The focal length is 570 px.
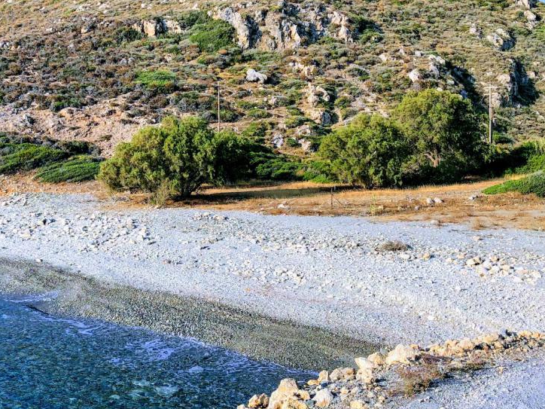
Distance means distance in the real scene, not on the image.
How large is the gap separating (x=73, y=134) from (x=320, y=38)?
28783 millimetres

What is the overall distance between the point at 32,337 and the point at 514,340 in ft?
29.2

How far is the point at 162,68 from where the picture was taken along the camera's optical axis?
1974 inches

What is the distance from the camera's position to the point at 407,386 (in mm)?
6821

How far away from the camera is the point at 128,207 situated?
2353 cm

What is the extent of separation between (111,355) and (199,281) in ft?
13.7

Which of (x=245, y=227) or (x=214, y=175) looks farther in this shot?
(x=214, y=175)

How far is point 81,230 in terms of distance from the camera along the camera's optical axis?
1968 cm

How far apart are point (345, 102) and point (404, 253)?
31718 mm

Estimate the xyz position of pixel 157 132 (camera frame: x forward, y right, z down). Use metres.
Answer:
(26.05, -5.34, -3.34)

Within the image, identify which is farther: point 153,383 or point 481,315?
point 481,315

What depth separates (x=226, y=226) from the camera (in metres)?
19.5

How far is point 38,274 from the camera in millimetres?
15611

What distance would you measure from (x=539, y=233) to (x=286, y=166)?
1675 centimetres

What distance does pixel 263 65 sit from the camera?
172 feet

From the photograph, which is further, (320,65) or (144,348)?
(320,65)

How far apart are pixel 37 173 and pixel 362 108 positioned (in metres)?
25.3

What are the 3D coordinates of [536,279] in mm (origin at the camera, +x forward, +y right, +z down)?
(13223, 5696, 1661)

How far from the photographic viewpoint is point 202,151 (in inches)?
1010

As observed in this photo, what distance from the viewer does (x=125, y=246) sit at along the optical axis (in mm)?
17424

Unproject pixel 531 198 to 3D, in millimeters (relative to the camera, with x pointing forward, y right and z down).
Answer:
(24410, 10216, -180)

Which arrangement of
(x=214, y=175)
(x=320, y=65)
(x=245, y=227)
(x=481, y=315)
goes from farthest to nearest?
(x=320, y=65) > (x=214, y=175) > (x=245, y=227) > (x=481, y=315)

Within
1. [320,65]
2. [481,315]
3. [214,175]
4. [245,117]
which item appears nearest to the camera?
[481,315]
